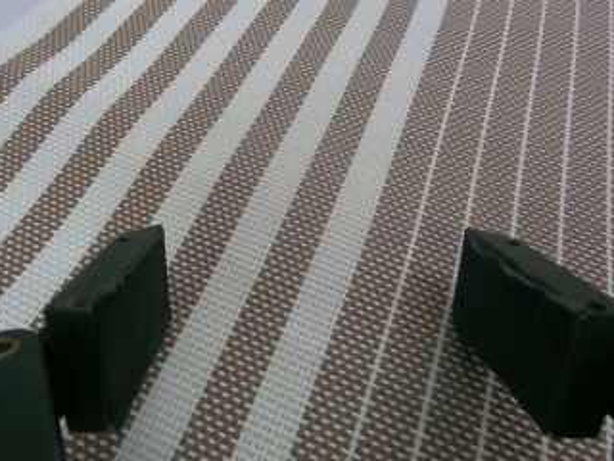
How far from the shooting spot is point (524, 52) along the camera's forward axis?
16.2 centimetres

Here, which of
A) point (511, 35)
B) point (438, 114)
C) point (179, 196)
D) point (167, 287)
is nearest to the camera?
point (167, 287)

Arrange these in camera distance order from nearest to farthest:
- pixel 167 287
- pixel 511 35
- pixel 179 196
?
pixel 167 287, pixel 179 196, pixel 511 35

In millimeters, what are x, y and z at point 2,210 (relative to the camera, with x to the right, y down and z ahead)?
(-85, -6, 110)

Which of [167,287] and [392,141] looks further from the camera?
[392,141]

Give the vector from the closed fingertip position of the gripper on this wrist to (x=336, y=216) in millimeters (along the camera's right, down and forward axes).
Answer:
(8, -12, 6)

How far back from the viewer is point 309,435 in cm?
9.1

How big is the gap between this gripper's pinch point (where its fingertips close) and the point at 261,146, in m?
0.040

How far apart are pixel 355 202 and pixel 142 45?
3.93 inches

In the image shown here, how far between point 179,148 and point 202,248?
0.036 metres

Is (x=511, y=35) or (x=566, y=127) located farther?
(x=511, y=35)

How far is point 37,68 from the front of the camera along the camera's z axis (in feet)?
0.452

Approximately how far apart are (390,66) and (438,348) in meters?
0.101

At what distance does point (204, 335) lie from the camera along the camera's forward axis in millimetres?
99

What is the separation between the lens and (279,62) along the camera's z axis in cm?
14.9

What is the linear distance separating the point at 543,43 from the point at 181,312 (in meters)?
0.165

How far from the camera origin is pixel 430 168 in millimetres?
130

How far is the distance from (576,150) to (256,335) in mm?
117

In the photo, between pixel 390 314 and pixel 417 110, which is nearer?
pixel 390 314

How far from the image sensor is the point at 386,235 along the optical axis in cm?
11.7

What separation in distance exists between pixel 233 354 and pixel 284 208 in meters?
0.043

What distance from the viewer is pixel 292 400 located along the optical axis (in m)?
0.094

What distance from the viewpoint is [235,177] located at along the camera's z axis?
0.123 m

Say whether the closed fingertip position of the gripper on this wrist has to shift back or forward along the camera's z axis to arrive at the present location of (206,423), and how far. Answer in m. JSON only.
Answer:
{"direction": "back", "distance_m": 0.024}

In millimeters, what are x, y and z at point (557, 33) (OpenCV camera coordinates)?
(97, -77, 169)

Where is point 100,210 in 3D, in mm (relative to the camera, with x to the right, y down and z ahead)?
(-58, -6, 113)

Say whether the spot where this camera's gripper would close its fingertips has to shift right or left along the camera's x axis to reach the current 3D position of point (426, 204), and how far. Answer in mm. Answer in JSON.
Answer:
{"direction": "right", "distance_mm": 34}
